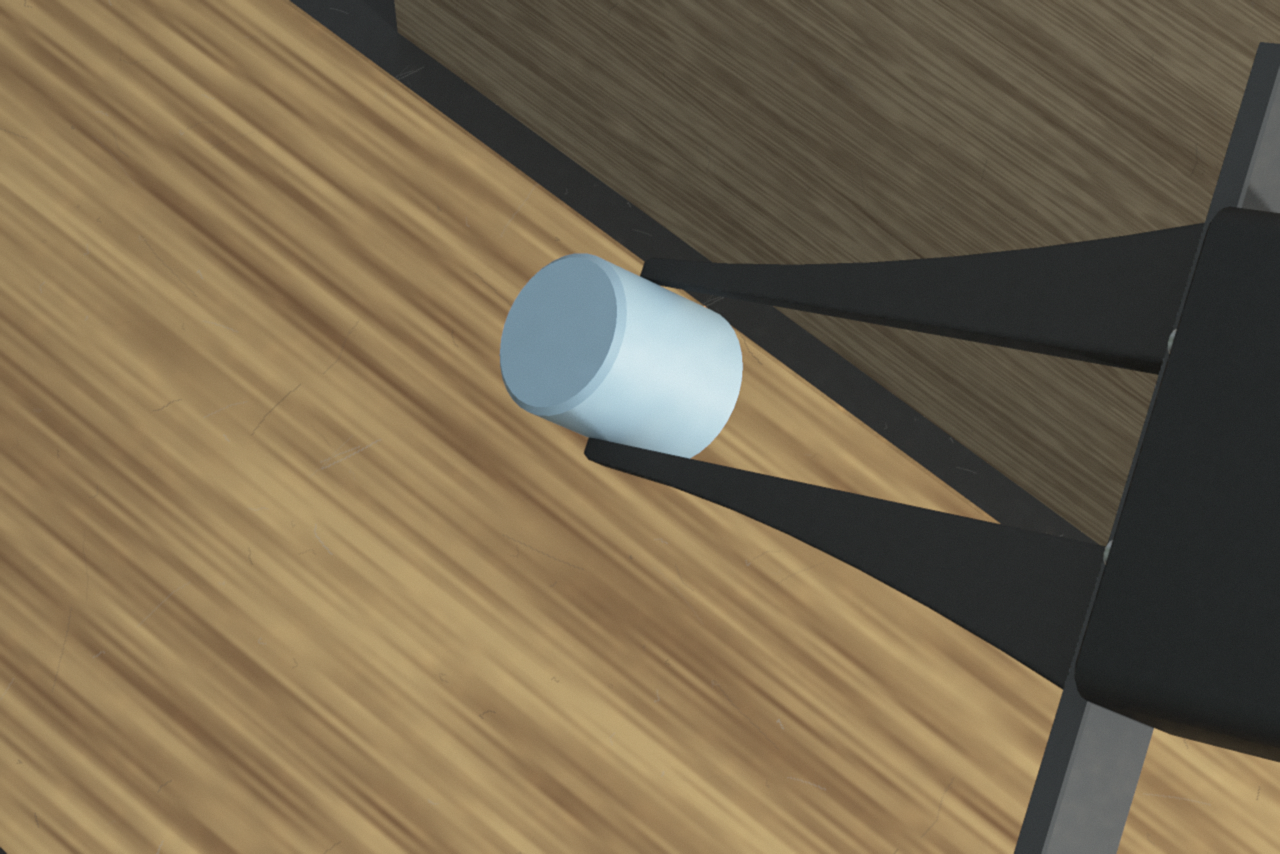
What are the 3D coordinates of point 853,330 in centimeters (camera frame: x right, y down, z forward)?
(9.1, -4.1, 165.4)

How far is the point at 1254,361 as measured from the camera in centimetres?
58.2

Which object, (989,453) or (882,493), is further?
(989,453)

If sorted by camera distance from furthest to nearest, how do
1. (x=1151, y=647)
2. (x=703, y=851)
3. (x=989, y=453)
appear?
(x=989, y=453)
(x=703, y=851)
(x=1151, y=647)

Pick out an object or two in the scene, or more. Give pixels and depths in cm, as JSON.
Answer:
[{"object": "cylinder", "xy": [620, 357], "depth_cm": 67.3}]

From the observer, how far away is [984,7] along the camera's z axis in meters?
1.395

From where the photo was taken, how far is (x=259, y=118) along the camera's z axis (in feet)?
3.170

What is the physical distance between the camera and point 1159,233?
61.4 centimetres

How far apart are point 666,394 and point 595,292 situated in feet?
0.072

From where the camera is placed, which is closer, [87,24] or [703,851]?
[703,851]

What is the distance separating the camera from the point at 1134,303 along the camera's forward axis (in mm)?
614

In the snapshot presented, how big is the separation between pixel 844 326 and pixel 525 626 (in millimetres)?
774

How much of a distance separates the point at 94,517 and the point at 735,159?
0.738 m

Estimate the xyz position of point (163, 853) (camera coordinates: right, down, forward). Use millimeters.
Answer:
(-107, 95, 870)

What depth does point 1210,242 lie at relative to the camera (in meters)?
0.594

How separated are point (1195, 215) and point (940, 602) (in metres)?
0.793

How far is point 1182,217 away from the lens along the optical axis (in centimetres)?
140.2

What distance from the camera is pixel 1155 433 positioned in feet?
1.936
